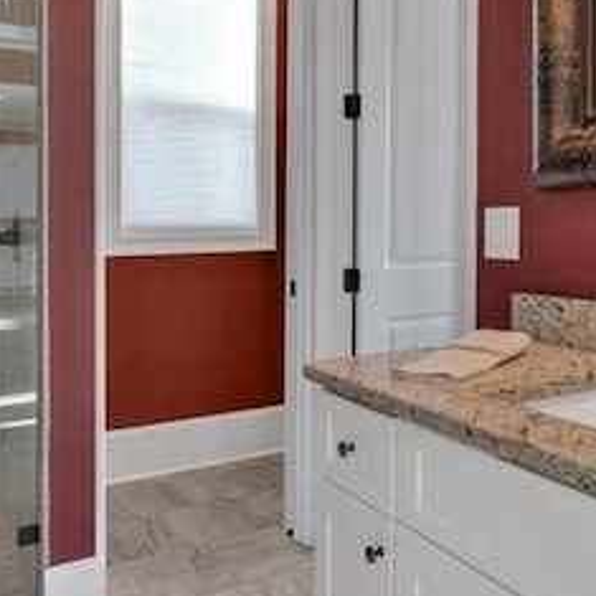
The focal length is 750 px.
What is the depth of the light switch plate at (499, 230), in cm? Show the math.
Edge pixels: (502, 205), (502, 261)
True size ≈ 13.6 cm
Size in pixels = 261 − 205 = 56 px
Distance = focal length × true size / size in pixels = 750 × 13.6 / 56 = 182.1 cm
